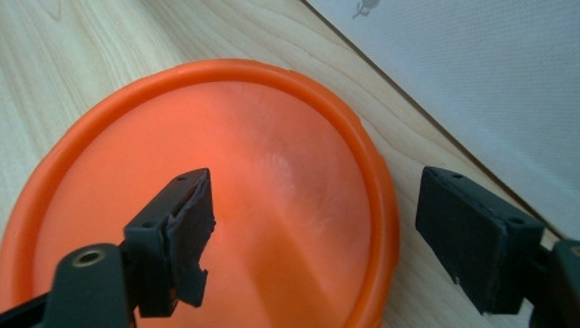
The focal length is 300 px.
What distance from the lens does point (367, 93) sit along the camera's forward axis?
0.15 metres

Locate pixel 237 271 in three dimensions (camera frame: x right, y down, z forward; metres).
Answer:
(-0.021, 0.044, 0.122)

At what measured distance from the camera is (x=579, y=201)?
101 millimetres

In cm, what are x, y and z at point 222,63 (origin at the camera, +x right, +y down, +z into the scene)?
(-3.3, -5.0, 14.6)

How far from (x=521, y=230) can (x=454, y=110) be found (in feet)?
0.25

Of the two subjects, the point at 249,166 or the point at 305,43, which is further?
the point at 305,43

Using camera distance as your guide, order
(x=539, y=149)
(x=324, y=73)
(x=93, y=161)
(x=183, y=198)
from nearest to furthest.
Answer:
(x=183, y=198), (x=539, y=149), (x=93, y=161), (x=324, y=73)

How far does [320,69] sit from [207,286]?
122mm

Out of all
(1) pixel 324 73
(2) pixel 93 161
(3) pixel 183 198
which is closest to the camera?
(3) pixel 183 198

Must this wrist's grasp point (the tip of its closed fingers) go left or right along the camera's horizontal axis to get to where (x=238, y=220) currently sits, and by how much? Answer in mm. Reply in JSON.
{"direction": "left", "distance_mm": 29}

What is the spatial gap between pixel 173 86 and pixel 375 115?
0.10 meters

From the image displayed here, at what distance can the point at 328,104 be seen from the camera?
129 millimetres

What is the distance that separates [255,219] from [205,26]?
0.430 ft

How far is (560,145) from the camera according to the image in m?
0.10

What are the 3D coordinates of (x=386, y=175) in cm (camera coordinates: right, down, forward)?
(3.8, 0.4, 11.5)

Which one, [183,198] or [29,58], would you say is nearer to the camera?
[183,198]

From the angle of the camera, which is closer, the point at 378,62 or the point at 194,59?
the point at 378,62

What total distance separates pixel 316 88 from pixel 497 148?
0.08 metres

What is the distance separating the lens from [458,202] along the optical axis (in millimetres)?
77

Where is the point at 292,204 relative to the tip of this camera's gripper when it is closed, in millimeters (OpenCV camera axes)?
(-8, 7, 4)

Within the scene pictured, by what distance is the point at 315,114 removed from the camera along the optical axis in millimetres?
137

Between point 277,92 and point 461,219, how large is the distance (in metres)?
0.10

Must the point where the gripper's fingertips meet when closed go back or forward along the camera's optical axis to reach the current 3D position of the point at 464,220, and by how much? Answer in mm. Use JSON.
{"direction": "back", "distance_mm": 37}

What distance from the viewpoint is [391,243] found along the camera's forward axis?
0.12 metres

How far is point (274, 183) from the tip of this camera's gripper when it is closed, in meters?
0.02

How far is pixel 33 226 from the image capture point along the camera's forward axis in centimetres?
11.5

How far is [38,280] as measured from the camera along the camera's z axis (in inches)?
4.13
